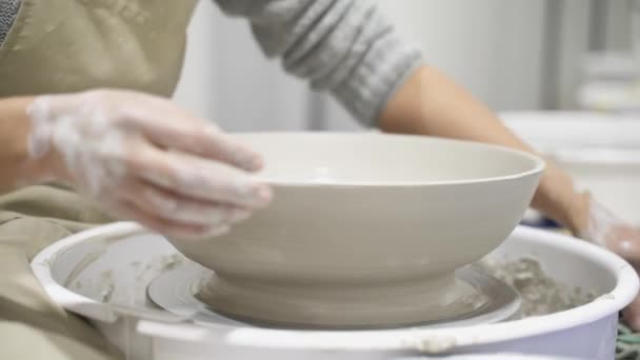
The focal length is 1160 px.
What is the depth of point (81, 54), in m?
0.997
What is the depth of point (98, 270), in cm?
93.5
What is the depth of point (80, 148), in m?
0.710
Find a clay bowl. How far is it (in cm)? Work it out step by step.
Position in the image: (365, 231)
Edge pixels: (192, 259), (536, 183)
Size in pixels = sqrt((536 - 192)^2 + (259 - 183)^2) = 352 px
Real size ≈ 24.2 cm
Depth = focal length * real size / size in pixels = 1160 * 24.2 / 352 = 79.8 cm
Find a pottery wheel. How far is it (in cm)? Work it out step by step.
Position in the image: (198, 277)
Edge pixels: (147, 293), (517, 305)
Size in pixels = sqrt((517 - 147)^2 + (305 - 293)^2) = 370 px
Real size ≈ 28.5 cm
Depth = focal length * real size / size in pixels = 1160 * 28.5 / 370 = 89.4 cm
